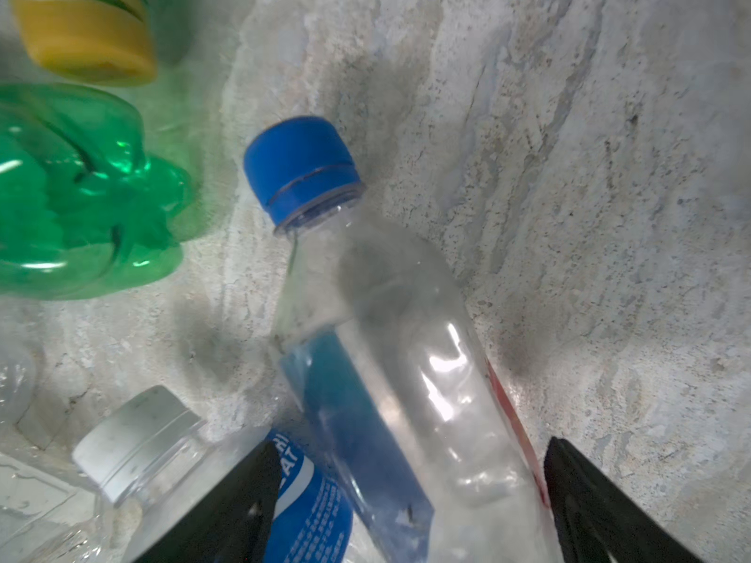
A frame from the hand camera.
Question: Which of the green bottle @ (x=65, y=204) or the white cap @ (x=134, y=438) has the larger y coordinate if y increases upward in the image?
Answer: the green bottle

Question: If a printed copy of the photo were rotated by 180 degrees twice, where would the green bottle @ (x=65, y=204) be, left or right?
Answer: left

Question: For 'the gripper does not have the green bottle @ (x=65, y=204) on its ___ side' to be inaccurate in the camera view, which word goes in the blank, right or left?
Answer: left

